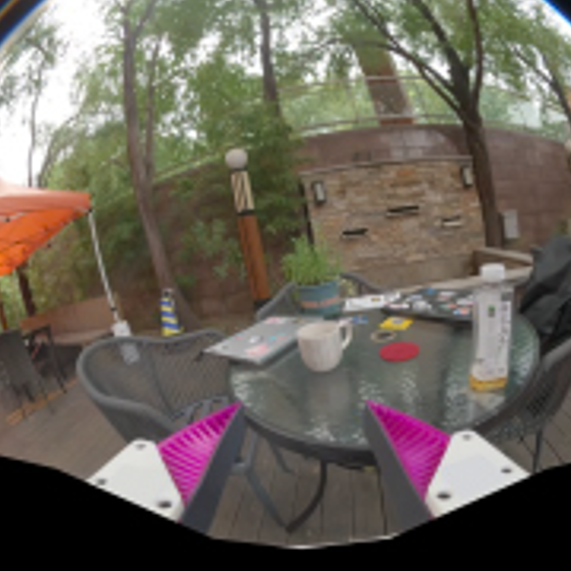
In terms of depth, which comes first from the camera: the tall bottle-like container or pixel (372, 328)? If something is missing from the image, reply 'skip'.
the tall bottle-like container
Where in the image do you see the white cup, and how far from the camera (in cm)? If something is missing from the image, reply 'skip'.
(325, 347), 52 cm
